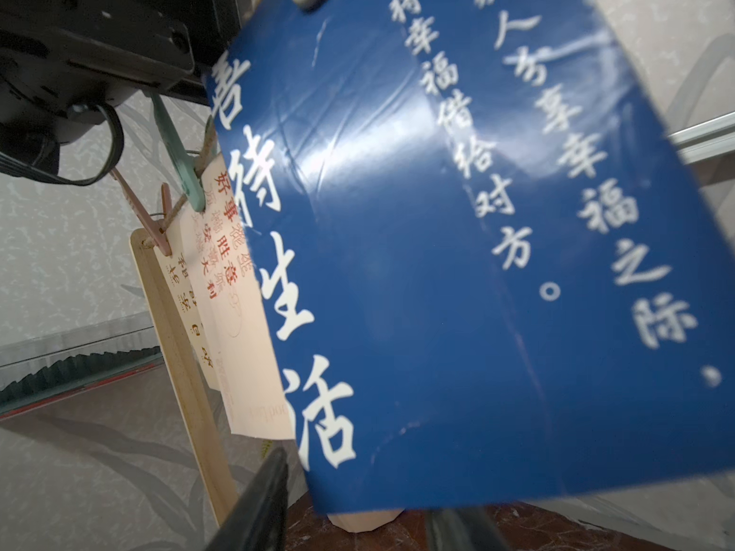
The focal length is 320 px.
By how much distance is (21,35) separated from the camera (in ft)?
0.322

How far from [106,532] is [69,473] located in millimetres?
99

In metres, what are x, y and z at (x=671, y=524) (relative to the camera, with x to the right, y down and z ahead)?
(0.354, 0.272, 0.388)

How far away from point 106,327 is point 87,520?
0.254 metres

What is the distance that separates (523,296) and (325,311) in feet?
0.165

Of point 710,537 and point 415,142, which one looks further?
point 710,537

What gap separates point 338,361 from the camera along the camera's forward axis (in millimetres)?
86

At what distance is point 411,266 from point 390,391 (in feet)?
0.093

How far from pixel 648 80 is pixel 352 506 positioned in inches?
17.56

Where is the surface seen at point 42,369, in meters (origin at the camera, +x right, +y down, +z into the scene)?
(-0.420, 0.113, 0.391)

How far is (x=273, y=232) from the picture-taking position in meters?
0.104

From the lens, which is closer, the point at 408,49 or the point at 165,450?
the point at 408,49

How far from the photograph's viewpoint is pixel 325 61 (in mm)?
97

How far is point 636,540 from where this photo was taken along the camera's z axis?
0.371 metres

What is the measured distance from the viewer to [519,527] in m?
0.424

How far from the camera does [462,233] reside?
2.80 inches

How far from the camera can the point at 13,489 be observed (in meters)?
0.389

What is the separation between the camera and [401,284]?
0.257ft

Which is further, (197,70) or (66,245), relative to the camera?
(66,245)

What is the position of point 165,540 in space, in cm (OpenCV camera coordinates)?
(-32.2, 39.4, 49.1)

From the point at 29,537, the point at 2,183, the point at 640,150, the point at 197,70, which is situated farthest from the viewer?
the point at 2,183

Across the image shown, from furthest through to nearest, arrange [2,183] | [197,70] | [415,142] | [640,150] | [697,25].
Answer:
1. [2,183]
2. [697,25]
3. [197,70]
4. [415,142]
5. [640,150]

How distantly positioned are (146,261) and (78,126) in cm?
18.1
